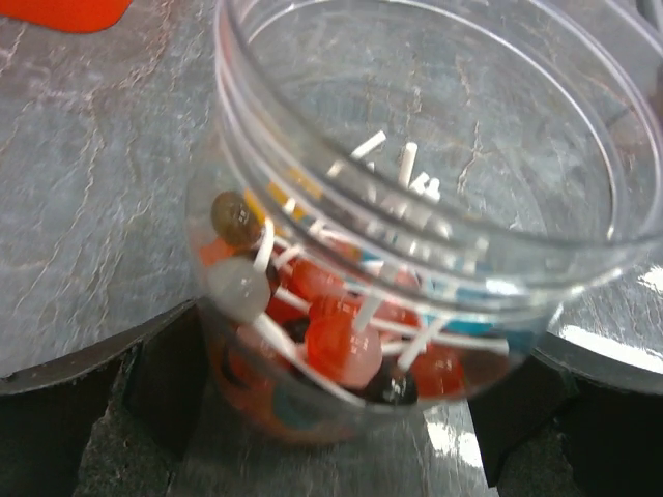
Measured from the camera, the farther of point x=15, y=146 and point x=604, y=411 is point x=15, y=146.
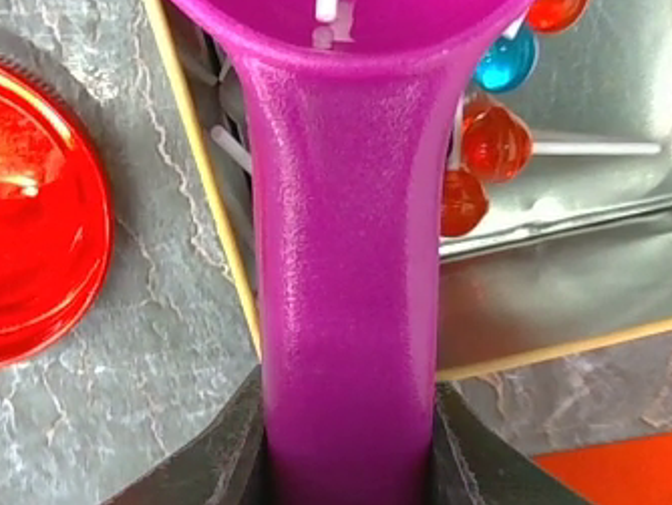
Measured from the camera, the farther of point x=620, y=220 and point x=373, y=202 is point x=620, y=220.
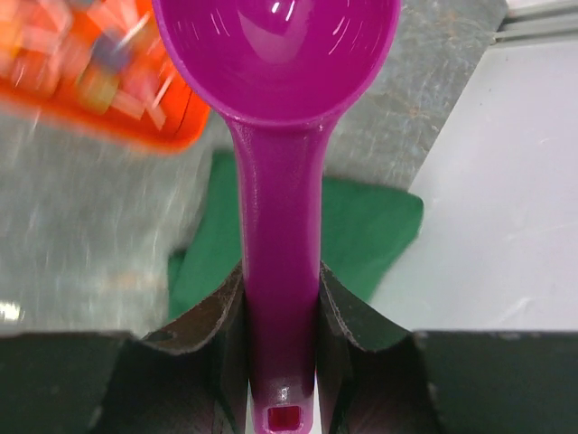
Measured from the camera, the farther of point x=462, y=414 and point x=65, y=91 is point x=65, y=91.
